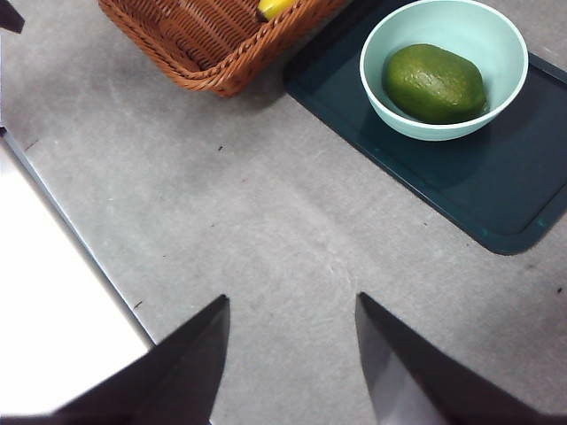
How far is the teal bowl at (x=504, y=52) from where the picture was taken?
That's 31.0 cm.
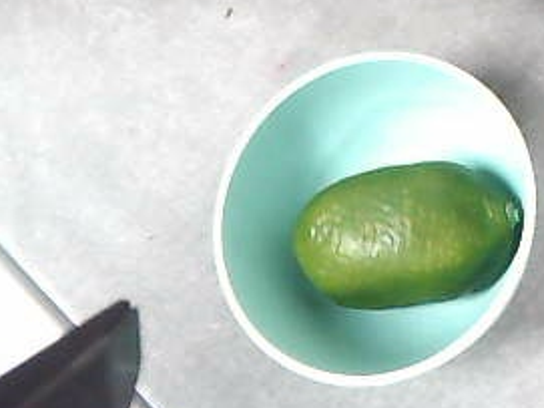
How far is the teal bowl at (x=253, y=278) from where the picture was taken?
That's 33.9 cm.
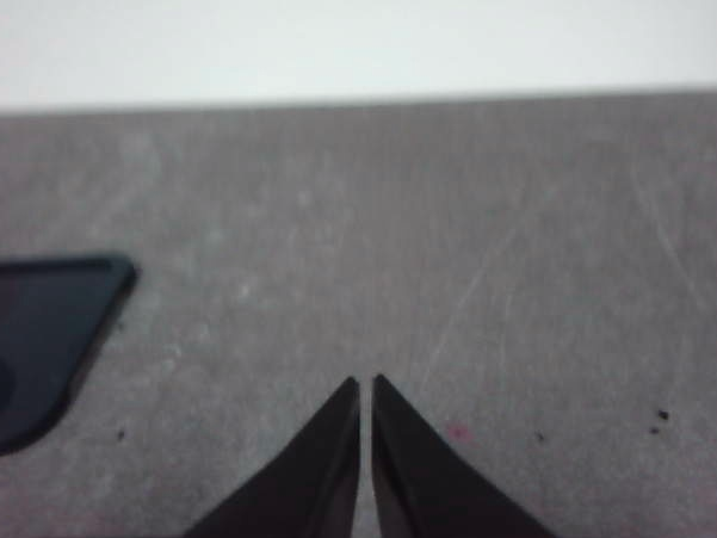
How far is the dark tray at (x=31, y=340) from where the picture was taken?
That's 30.9 cm.
